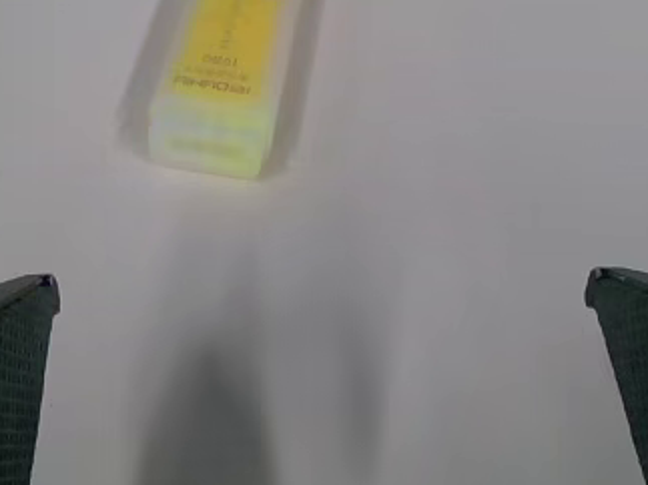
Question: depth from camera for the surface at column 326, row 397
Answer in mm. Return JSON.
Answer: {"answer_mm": 143}

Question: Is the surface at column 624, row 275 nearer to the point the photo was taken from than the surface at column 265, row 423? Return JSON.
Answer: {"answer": true}

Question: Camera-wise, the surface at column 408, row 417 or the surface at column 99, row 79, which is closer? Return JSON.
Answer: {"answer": "surface at column 408, row 417"}

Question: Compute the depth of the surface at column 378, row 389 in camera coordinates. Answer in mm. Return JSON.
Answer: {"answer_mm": 146}

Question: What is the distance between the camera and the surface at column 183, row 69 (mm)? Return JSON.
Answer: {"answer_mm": 157}

